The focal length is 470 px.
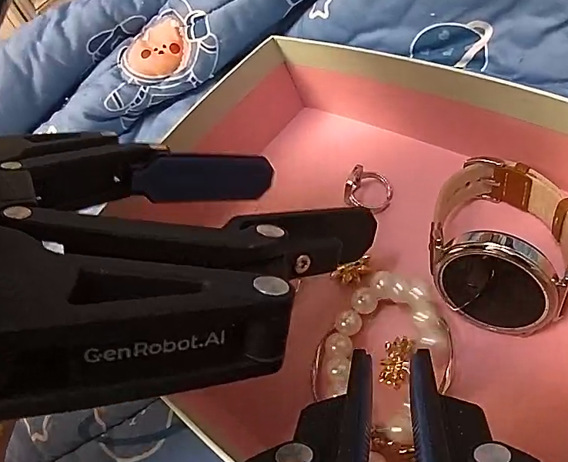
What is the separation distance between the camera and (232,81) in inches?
8.42

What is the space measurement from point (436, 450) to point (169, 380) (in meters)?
0.050

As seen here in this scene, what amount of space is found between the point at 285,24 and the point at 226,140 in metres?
0.103

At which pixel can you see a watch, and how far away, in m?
(497, 252), 0.123 m

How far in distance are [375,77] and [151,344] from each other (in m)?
0.153

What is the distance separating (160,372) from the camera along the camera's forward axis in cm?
8.1

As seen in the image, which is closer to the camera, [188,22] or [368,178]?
[368,178]

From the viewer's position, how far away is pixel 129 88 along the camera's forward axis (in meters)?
0.280

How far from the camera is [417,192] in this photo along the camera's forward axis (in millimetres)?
190

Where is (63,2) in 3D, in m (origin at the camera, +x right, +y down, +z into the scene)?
(-0.172, -0.164, 0.295)

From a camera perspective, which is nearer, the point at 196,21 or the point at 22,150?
the point at 22,150

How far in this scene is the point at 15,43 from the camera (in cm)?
27.6

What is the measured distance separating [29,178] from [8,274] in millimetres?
59

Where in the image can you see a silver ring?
(368,189)

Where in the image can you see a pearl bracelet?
[389, 295]

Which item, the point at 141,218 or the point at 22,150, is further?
the point at 141,218

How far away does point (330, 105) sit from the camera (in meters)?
0.234

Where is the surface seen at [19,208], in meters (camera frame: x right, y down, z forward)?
(-0.063, -0.005, 0.098)

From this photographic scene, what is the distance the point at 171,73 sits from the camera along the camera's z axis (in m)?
0.281

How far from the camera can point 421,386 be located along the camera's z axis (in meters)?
0.097
